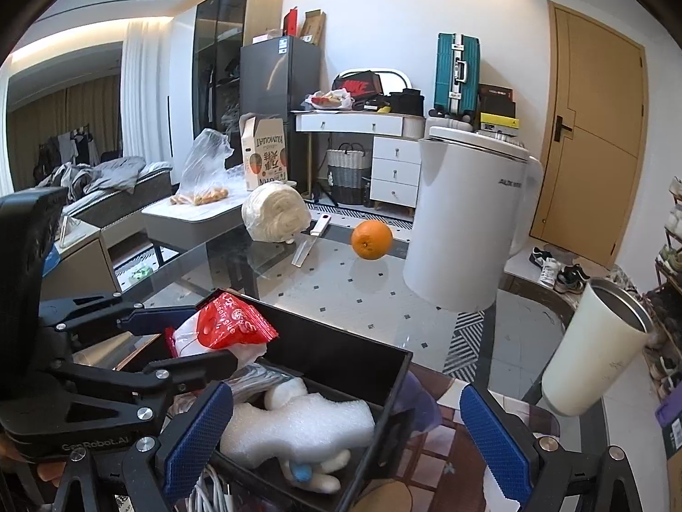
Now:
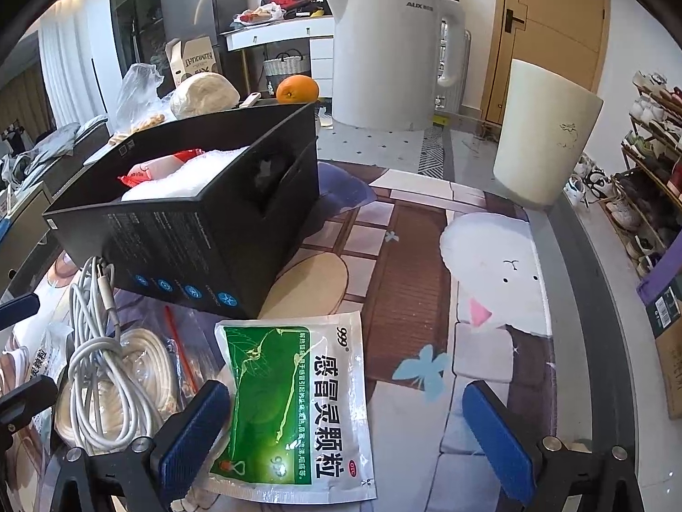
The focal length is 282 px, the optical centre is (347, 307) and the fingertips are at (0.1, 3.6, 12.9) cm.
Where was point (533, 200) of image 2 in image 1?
[569, 413]
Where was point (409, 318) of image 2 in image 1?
out of view
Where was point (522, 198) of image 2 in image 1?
[561, 413]
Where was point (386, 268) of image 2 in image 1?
[440, 500]
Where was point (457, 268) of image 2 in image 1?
[492, 499]
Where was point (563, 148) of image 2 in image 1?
[606, 380]
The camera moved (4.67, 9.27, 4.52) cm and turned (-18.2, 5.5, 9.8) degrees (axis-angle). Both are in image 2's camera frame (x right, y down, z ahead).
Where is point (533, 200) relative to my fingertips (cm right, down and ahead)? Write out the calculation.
Same point in image 1: (569, 413)
Lens distortion: too large to triangulate
Estimated depth: about 19.6 cm
Right of the camera: about 16.4 cm
Down from the camera: about -9.5 cm
From the fingertips = (right, down, depth) - fingertips = (16.4, -9.5, 19.6) - (0.1, 3.6, 12.9) = (16.3, -13.1, 6.7) cm
Between the fingers? no
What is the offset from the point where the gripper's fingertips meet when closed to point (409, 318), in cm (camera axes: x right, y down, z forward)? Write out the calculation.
Same point in image 1: out of view, so can't triangulate
Estimated depth: about 13.9 cm
Right of the camera = (x - centre x) * depth / focal length = (409 - 347) * 13.9 / 282 = 3.1 cm
Down from the camera = (y - centre y) * depth / focal length = (318 - 307) * 13.9 / 282 = 0.5 cm
From the fingertips = (right, down, depth) - fingertips = (3.1, 0.5, 13.9) - (0.1, 3.6, 12.9) = (3.0, -3.1, 1.0) cm
Between the fingers? no
